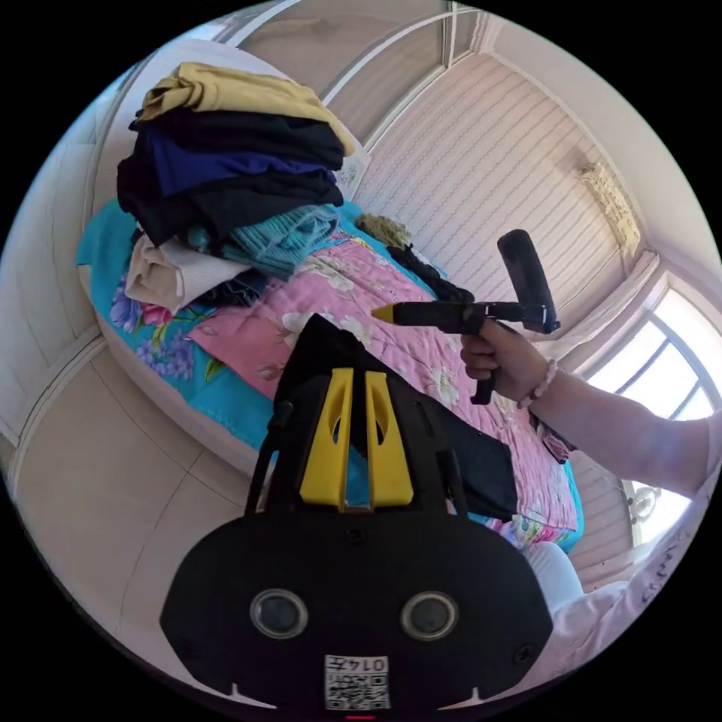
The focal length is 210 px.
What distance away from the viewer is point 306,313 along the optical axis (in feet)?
1.04

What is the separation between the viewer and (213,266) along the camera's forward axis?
188mm

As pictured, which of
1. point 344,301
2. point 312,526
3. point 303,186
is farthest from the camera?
point 344,301

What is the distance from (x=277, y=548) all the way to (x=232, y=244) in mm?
272

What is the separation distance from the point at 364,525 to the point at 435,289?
1.11 metres

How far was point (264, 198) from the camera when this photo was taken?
0.18 metres

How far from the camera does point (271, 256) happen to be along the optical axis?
0.22 m

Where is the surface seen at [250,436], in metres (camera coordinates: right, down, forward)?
(-0.147, 0.085, 0.243)

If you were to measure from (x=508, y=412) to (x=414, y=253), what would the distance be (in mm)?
1139

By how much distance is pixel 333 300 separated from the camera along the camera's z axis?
38.3cm

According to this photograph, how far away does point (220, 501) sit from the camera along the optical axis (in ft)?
1.60

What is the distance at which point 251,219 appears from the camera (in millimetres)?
174

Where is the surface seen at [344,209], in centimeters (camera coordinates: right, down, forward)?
(-13.2, -101.4, 111.6)

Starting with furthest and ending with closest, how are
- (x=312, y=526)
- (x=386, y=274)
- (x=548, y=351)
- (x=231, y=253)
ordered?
(x=548, y=351) > (x=386, y=274) > (x=231, y=253) > (x=312, y=526)

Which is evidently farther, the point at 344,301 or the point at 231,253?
the point at 344,301

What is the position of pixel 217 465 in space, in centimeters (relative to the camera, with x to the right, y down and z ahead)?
(-47.3, 30.7, 54.6)

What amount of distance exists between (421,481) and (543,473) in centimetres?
85.2

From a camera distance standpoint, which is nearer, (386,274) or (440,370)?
(440,370)

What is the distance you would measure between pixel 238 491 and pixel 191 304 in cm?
58.9

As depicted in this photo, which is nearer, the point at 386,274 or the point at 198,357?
the point at 198,357

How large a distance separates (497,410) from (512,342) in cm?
52.1

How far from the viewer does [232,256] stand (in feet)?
0.64

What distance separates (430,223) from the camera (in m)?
1.58
